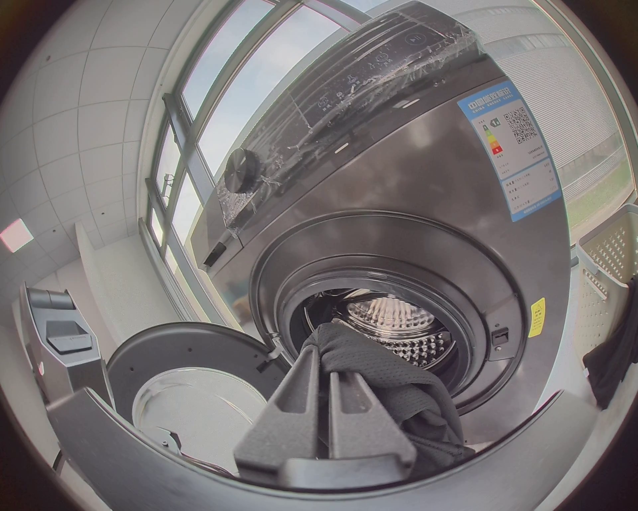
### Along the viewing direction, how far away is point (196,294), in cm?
214.3 centimeters, roughly.

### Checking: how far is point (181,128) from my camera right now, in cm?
Somewhere near 116.1 centimeters.

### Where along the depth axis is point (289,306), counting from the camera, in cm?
I'd say 27.1 centimeters.

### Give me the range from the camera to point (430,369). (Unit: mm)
It's 273 millimeters away.

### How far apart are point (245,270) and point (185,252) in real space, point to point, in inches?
Roughly 99.6 inches.

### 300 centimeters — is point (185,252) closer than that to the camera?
yep

